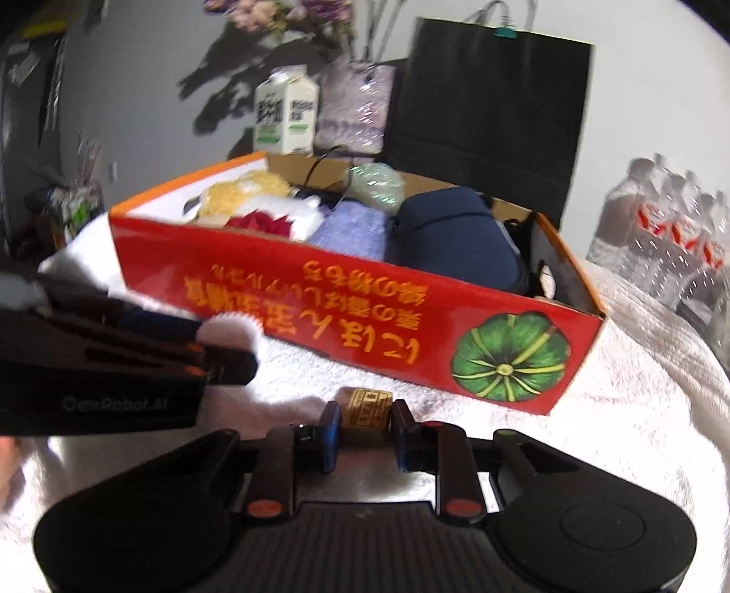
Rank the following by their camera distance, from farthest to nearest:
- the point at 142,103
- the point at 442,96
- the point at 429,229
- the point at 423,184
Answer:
the point at 142,103 > the point at 442,96 > the point at 423,184 > the point at 429,229

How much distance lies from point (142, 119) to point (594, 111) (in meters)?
1.29

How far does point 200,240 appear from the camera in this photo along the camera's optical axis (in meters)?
0.17

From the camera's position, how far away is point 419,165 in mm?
426

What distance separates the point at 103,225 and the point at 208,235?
0.747 ft

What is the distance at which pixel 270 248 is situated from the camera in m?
0.16

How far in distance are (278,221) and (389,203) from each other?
123 mm

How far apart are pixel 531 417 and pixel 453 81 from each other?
0.42m

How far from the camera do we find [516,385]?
16.3 centimetres

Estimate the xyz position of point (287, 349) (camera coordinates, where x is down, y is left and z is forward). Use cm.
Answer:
(1.2, 4.7, 19.3)

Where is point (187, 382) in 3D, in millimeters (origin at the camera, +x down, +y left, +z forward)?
(17, 58, 98)

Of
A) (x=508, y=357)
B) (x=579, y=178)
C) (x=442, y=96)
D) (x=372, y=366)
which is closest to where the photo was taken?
(x=508, y=357)

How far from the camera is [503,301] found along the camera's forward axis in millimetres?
139

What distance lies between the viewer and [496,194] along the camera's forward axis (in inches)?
15.54

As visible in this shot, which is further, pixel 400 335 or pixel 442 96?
pixel 442 96

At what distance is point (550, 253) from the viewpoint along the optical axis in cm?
23.7

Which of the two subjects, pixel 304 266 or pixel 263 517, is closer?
pixel 263 517

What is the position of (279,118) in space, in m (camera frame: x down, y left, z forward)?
(-0.312, 0.130, 0.423)

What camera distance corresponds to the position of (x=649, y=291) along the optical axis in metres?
0.41

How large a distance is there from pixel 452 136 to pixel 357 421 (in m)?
0.41

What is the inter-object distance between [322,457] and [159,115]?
118.6cm

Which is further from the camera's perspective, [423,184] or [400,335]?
[423,184]

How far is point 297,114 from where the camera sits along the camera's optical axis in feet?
1.42
